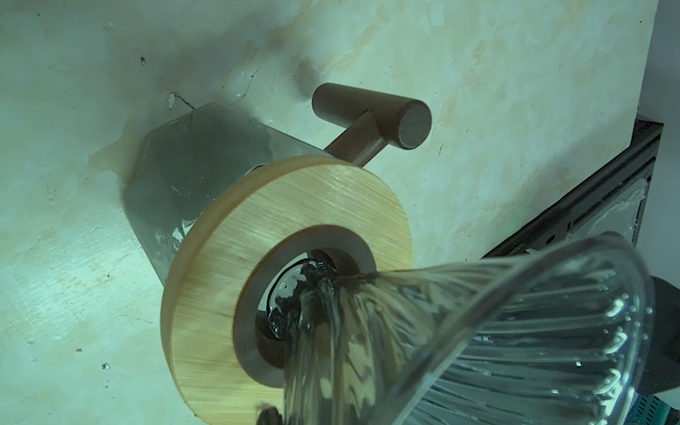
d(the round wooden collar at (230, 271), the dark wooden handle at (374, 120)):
89 mm
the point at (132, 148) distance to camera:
183 mm
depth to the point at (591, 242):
91 mm
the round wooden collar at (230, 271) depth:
115 mm
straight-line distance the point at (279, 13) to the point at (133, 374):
212 mm
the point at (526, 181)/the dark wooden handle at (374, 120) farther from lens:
the point at (526, 181)
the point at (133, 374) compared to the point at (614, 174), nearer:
the point at (133, 374)
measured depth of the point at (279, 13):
209 mm
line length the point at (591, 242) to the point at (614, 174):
533 mm
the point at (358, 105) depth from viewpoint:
183 mm
